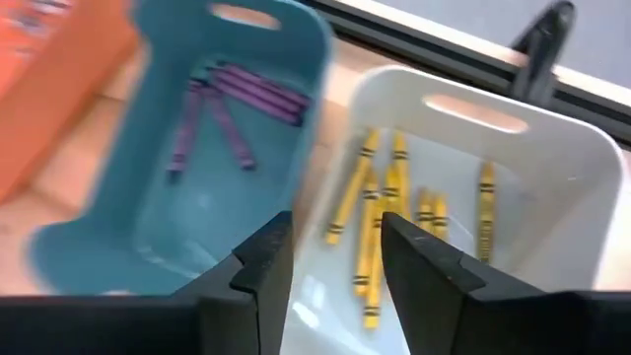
the teal bin at x=149, y=227 forward distance from tips along the approach axis (mm)	131
end effector tip to the white bin at x=552, y=129 distance (mm)	137
